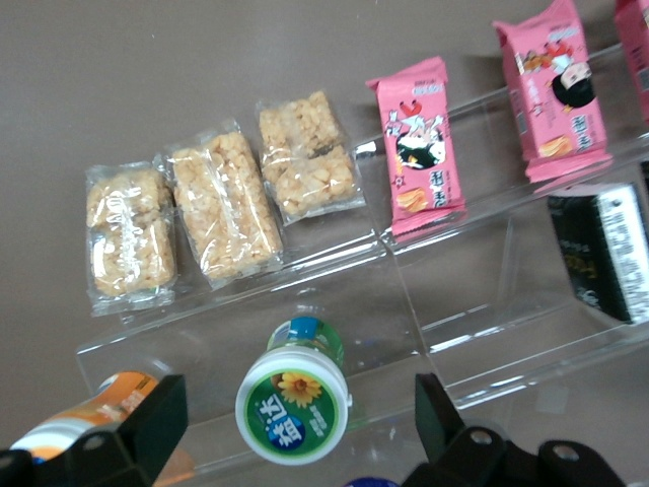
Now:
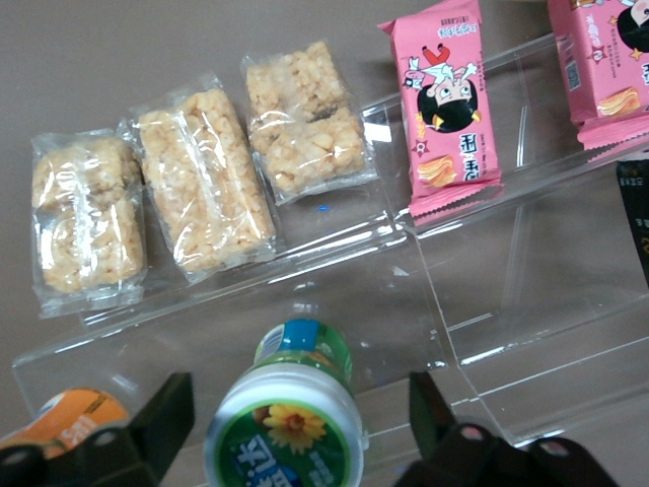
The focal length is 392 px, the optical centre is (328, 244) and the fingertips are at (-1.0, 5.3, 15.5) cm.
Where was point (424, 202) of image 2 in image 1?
[403, 224]
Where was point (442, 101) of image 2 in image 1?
[416, 145]
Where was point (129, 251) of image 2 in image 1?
[164, 262]
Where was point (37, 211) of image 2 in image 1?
[91, 230]
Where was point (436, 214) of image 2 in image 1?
[412, 233]
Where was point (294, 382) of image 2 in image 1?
[299, 358]
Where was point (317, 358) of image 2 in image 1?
[316, 344]
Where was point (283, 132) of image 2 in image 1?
[289, 166]
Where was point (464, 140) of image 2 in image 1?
[434, 175]
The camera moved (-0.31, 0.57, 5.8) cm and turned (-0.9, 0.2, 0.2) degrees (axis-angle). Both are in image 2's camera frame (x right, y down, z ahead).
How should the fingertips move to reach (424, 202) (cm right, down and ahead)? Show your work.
In image 1: (403, 224)
Lens distortion: small
With the camera's turn undone = (403, 224) rotated by (0.9, -0.2, -0.2) degrees = (402, 218)
Parallax in x = 402 − 424 = -22 px
Pixels from centre = 402 − 328 = 74 px
Depth = (focal length × move right − pixels from centre × move ahead) / parallax = (392 × (-0.31) − 74 × 5.8) / (-22) = (-121.52 − 429.2) / (-22) = -550.72 / (-22) = 25.0 cm
Right of the camera = (x − centre x) × depth / focal length = (424 − 328) × 25.0 / 392 = 6.1 cm
Down from the camera = (y − centre y) × depth / focal length = (202 − 244) × 25.0 / 392 = -2.7 cm
Offset = (right, down, depth) − fingertips = (6.1, -2.7, 25.0) − (-1.0, 5.3, 15.5) = (7.1, -8.0, 9.5) cm
Would the fingertips close on that exact spot? no
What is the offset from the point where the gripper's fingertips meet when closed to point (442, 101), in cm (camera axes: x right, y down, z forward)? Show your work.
In image 1: (416, 145)
Lens distortion: small
With the camera's turn undone = (416, 145) rotated by (0.9, -0.2, -0.2) degrees = (415, 138)
Parallax in y = 138 − 101 = 37 px
Pixels from centre = 138 − 244 = -106 px
Depth = (focal length × move down − pixels from centre × move ahead) / parallax = (392 × 0.57 − (-106) × 5.8) / 37 = (223.44 − (-614.8)) / 37 = 838.24 / 37 = 22.7 cm
Right of the camera = (x − centre x) × depth / focal length = (442 − 328) × 22.7 / 392 = 6.6 cm
Down from the camera = (y − centre y) × depth / focal length = (101 − 244) × 22.7 / 392 = -8.3 cm
Offset = (right, down, depth) − fingertips = (6.6, -8.3, 22.7) − (-1.0, 5.3, 15.5) = (7.6, -13.6, 7.2) cm
Would the fingertips close on that exact spot? no
